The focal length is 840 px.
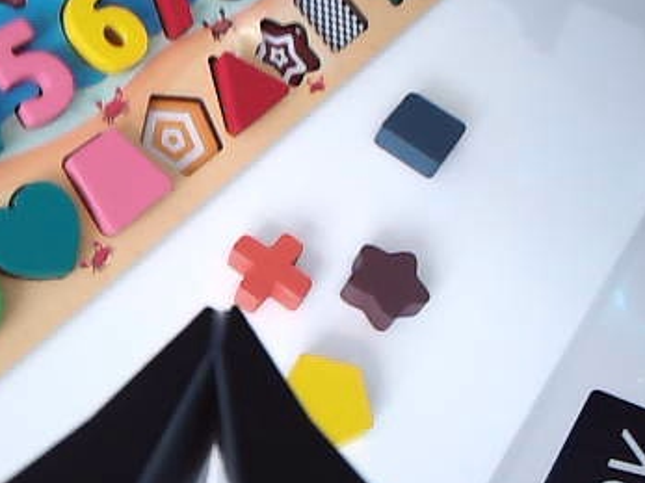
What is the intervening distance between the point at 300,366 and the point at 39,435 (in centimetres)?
10.6

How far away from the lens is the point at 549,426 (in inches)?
16.25

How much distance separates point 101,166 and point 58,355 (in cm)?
7.9

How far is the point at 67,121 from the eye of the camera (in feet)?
1.16

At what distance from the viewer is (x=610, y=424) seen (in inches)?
16.85

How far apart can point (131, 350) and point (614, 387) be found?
24.4 cm

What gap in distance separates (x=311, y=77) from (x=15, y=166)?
0.489ft

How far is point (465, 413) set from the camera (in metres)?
0.39

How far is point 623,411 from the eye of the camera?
434 mm

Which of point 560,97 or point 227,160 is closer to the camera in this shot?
point 227,160

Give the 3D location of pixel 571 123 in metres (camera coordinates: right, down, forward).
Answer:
(0.136, -0.065, 0.469)

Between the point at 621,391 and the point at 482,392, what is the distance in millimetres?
89

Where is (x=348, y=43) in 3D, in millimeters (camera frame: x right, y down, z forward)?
(13, -101, 426)

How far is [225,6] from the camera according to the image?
402 millimetres

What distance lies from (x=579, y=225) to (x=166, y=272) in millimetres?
220

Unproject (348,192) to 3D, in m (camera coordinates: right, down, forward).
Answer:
(0.012, -0.023, 0.399)

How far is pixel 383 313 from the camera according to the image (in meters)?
0.37

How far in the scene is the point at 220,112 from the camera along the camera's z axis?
38.6 centimetres

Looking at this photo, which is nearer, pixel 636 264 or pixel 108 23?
pixel 108 23

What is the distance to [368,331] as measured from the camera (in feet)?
1.25
